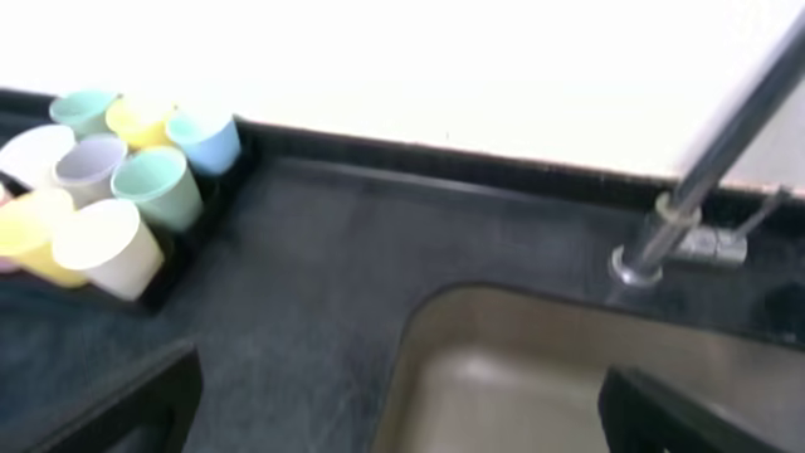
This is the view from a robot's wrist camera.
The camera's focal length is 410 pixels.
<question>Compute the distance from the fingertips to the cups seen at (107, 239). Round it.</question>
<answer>Looks like 15 inches.</answer>
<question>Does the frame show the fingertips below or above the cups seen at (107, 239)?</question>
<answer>In the frame, the fingertips are below the cups seen at (107, 239).</answer>
